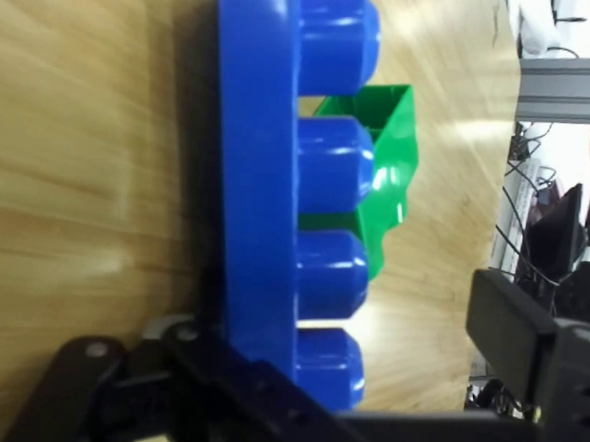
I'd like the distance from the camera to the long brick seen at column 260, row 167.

The long brick seen at column 260, row 167 has a depth from the camera of 12.1 centimeters.

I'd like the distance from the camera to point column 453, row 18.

Point column 453, row 18 has a depth from the camera of 36.7 centimeters.

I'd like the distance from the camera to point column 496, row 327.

Point column 496, row 327 has a depth from the camera of 15.2 centimeters.

